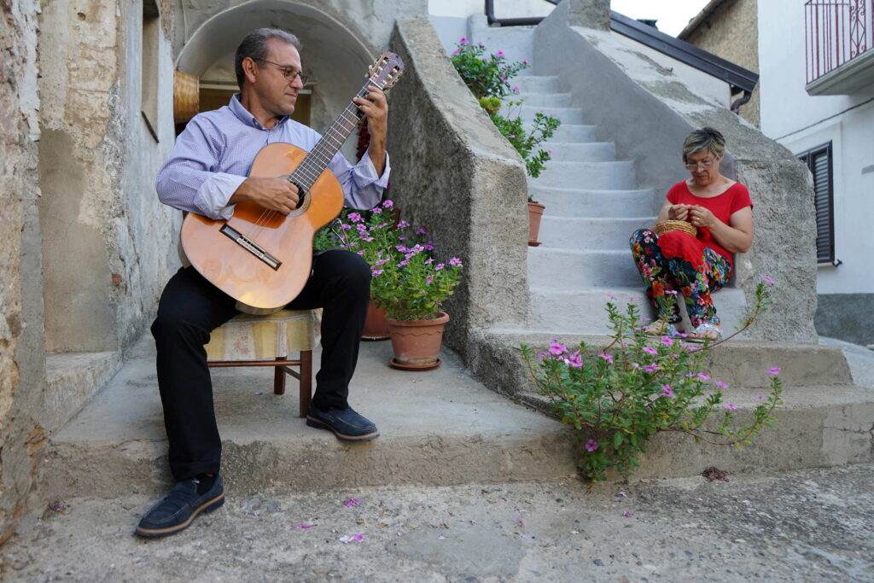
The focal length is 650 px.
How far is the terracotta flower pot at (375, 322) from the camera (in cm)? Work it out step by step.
Opposite edges: (372, 300), (365, 340)
Actual size ~ 23.5 cm
Size in pixels = sqrt((372 - 365)**2 + (340 - 300)**2) = 41 px
Depth = focal length * actual size / size in pixels = 650 * 23.5 / 41 = 372.6 cm
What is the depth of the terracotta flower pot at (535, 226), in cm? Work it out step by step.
Opposite edges: (536, 201), (536, 246)
Actual size ~ 27.0 cm
Size in pixels = 246 - 201 = 45 px
Depth = focal length * actual size / size in pixels = 650 * 27.0 / 45 = 390.0 cm
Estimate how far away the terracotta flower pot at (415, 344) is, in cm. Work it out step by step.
Opposite edges: (388, 320), (449, 320)
Actual size ~ 29.1 cm
Size in pixels = 449 - 388 = 61 px
Depth = focal length * actual size / size in pixels = 650 * 29.1 / 61 = 310.1 cm
